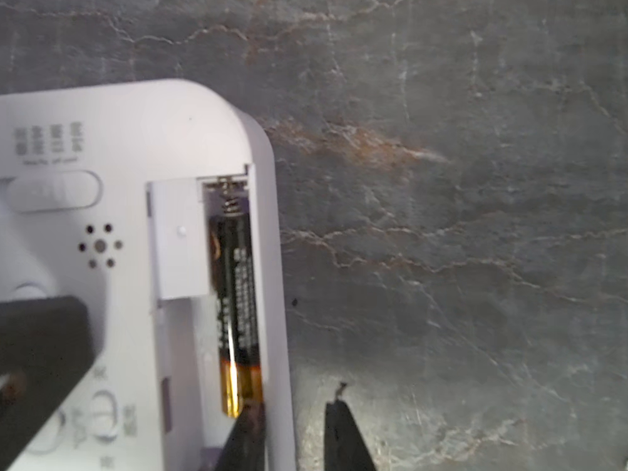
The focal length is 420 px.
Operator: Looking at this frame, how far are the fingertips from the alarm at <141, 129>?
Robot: 7.0 cm
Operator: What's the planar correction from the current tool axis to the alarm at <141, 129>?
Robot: left: 3.2 cm; up: 5.9 cm
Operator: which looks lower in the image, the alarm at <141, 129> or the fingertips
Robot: the fingertips
